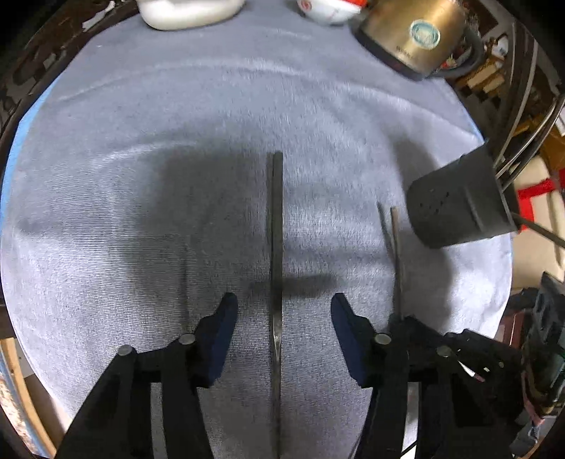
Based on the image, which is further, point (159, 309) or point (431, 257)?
point (431, 257)

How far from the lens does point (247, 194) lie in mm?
131

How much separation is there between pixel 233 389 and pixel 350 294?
99mm

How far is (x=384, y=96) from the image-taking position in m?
0.19

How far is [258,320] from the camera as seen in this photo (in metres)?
0.12

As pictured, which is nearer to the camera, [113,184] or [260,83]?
[113,184]

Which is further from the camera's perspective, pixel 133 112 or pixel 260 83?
pixel 260 83

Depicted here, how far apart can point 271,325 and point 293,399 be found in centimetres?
5.8

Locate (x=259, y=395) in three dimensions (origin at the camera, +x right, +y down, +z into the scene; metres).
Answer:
(-0.014, 0.097, 0.113)

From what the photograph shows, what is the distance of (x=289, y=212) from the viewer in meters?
0.14

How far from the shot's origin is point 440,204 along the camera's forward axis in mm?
130

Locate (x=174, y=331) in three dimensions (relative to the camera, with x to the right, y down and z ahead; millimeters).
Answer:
(-62, 52, 108)

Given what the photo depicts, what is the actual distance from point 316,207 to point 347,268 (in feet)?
0.15

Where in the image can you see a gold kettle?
(416, 32)

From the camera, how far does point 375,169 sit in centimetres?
16.2

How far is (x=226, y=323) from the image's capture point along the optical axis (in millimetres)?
91

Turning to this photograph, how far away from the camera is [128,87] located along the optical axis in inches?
4.67

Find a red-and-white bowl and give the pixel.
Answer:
(328, 10)

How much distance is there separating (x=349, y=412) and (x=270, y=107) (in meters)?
0.25
